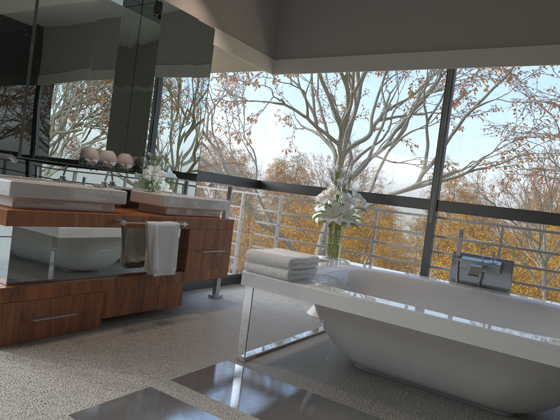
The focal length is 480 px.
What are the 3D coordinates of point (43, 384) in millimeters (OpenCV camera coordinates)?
(-1036, 786, 2123)

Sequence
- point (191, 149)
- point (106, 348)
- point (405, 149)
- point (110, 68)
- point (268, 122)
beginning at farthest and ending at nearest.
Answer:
point (268, 122) > point (405, 149) > point (191, 149) > point (110, 68) > point (106, 348)

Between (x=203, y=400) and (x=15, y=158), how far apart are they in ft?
5.35

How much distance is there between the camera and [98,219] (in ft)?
9.50

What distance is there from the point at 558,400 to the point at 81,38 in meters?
3.39

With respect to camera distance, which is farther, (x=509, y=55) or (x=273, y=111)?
(x=273, y=111)

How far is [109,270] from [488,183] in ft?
14.0

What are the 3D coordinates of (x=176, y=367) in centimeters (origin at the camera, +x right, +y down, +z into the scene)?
(-54, 84, 251)

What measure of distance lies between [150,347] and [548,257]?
114 ft

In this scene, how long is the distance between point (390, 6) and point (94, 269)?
335 centimetres

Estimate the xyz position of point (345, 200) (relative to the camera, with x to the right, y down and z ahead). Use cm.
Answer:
(54, -4, 398)

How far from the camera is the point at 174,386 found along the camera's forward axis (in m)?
2.28

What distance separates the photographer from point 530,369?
7.15ft

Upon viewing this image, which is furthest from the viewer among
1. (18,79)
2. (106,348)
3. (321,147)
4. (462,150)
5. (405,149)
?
(321,147)

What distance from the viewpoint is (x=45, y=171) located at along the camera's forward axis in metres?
3.07

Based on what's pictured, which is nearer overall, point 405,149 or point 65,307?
point 65,307

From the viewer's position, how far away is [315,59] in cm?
474

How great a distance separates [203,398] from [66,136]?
193 cm

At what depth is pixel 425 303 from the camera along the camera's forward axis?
329 centimetres

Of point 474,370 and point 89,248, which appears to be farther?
point 89,248

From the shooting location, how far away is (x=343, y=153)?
16.8m

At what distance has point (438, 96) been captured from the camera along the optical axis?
6110 millimetres

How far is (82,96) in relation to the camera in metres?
3.21
